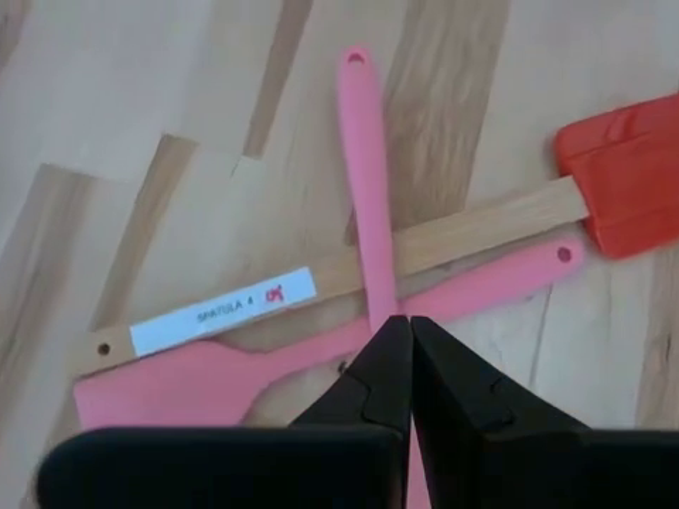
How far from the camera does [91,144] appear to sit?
0.199 meters

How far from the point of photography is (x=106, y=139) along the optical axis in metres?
0.200

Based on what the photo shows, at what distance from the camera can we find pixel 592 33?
21.2cm

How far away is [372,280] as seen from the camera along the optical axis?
0.178 m

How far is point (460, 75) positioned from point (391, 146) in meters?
0.048

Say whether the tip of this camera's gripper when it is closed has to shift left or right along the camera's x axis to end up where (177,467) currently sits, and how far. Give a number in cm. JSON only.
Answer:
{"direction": "left", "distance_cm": 2.9}

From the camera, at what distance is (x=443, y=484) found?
0.073 metres

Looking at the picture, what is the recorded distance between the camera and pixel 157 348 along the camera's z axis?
17.8 centimetres

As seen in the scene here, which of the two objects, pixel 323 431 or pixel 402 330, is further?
pixel 402 330

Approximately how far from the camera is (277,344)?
0.599 ft

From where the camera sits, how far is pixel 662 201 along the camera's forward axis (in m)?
0.190

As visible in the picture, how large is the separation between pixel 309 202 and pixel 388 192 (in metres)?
0.034

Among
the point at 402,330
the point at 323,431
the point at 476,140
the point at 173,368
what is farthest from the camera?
the point at 476,140

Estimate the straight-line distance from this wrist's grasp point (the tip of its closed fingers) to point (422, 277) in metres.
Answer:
0.081

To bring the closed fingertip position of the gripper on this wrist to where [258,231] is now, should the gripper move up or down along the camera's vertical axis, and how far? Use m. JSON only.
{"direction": "up", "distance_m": 0.029}

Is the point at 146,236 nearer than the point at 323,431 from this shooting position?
No

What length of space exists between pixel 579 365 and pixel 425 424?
0.131m

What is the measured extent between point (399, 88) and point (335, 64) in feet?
0.101

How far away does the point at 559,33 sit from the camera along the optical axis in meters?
0.212

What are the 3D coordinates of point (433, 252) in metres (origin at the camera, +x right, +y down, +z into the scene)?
(0.038, -0.001, 0.184)

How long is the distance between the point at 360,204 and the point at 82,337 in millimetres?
119

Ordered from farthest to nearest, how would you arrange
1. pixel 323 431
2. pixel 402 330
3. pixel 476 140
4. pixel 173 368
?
pixel 476 140, pixel 173 368, pixel 402 330, pixel 323 431

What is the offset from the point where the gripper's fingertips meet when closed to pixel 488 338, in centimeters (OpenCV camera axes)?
(4.4, 1.5, 7.6)

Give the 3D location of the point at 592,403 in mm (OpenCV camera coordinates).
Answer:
(102, 60, 179)

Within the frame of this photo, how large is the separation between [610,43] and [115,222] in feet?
0.782

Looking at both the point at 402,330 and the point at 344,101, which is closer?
the point at 402,330

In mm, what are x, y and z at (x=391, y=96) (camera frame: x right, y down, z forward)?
(23, -71, 205)
